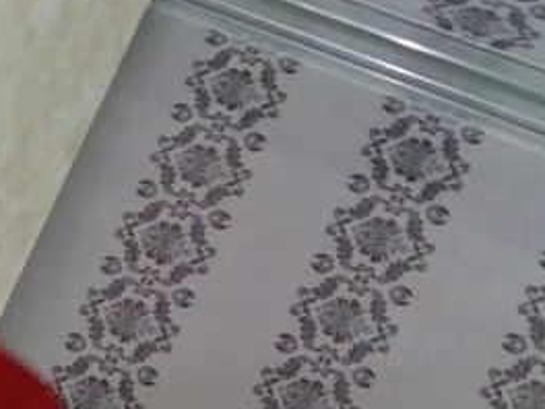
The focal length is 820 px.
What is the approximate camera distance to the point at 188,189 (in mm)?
578

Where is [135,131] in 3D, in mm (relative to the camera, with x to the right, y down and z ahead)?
(-98, -52, 586)

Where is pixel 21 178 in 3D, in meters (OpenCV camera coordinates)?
(-0.143, -0.016, 0.457)

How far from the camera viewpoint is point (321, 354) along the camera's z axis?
0.552 metres

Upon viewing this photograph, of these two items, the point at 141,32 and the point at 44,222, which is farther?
the point at 141,32

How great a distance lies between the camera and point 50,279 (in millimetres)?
556

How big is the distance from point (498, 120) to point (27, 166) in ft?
1.031

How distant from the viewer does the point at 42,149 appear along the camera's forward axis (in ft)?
1.554

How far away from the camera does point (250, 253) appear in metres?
0.568

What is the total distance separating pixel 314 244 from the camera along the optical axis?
1.873 feet

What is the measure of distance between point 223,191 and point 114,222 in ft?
0.261

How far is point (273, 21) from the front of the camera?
59.4cm

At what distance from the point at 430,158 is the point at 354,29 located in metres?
0.101

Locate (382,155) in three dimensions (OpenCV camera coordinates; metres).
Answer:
(0.073, -0.031, 0.587)

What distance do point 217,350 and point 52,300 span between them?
0.396 ft

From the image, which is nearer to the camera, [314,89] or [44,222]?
[44,222]

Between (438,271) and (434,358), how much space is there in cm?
5.8

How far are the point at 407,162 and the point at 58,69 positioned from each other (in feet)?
0.827

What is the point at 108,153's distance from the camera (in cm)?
57.9

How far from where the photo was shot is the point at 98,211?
0.571 metres
